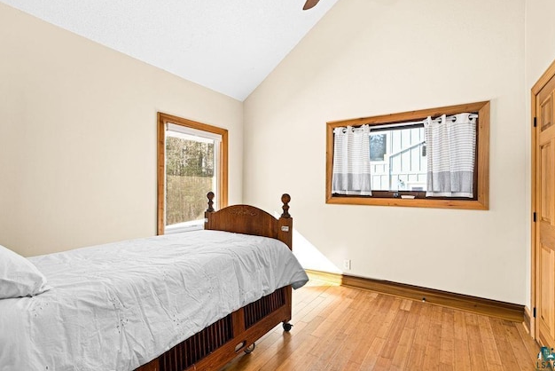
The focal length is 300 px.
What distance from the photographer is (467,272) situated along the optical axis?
2.95 metres

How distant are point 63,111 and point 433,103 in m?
3.47

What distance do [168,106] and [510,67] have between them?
344 cm

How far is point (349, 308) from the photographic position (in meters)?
2.98

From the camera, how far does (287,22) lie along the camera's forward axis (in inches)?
140

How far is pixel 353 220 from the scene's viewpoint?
3.57 m

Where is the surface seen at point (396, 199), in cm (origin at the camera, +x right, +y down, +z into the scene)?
(133, 15, 333)

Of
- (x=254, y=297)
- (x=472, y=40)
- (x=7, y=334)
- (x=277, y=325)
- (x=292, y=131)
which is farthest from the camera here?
(x=292, y=131)

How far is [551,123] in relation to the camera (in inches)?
82.2

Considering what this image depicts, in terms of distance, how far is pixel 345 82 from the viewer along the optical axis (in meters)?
3.63

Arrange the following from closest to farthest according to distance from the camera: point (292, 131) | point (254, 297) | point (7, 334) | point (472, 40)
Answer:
point (7, 334)
point (254, 297)
point (472, 40)
point (292, 131)

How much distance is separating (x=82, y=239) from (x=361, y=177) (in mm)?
2916

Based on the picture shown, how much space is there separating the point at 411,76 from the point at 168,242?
2.95m

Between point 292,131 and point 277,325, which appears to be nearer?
point 277,325

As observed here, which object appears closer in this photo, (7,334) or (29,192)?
(7,334)

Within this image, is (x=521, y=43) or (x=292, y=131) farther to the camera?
(x=292, y=131)

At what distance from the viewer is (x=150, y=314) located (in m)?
1.36

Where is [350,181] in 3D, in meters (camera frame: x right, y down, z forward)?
(0.89, -0.05, 3.61)

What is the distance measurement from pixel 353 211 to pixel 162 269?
254 centimetres

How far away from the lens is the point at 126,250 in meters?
1.91

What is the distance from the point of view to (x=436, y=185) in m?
3.09

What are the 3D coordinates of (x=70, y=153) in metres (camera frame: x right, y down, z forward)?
(-1.75, -0.27, 2.51)

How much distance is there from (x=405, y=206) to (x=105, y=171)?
306 centimetres
